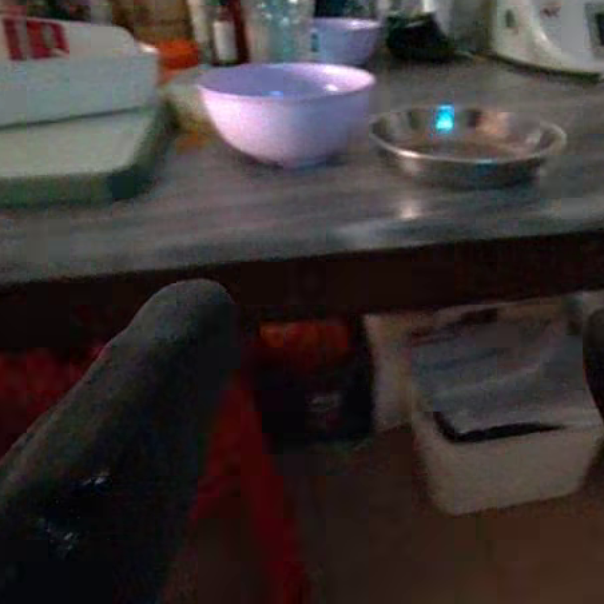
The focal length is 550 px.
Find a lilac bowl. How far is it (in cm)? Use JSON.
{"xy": [290, 115], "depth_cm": 39.3}
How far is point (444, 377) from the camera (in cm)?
89.2
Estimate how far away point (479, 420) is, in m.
0.843
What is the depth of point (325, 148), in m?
0.424
